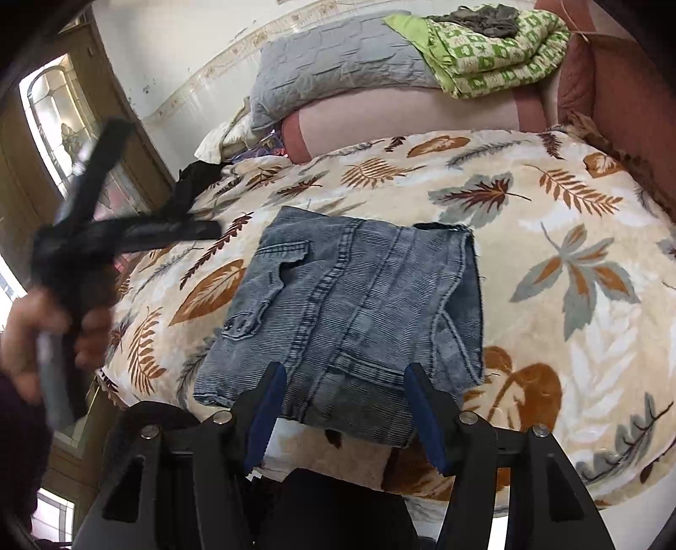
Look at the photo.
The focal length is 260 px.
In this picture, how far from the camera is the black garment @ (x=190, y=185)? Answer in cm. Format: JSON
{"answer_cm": 78.6}
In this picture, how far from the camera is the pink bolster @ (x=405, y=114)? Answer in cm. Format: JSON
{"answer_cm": 54.9}
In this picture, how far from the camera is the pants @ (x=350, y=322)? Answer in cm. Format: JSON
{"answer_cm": 18.5}
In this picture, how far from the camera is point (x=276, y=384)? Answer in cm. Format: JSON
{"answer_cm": 10.4}
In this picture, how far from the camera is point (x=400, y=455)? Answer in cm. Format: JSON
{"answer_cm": 15.8}
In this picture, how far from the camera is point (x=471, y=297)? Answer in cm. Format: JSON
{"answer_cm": 18.3}
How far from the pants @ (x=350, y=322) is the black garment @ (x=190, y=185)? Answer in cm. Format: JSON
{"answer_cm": 94.0}
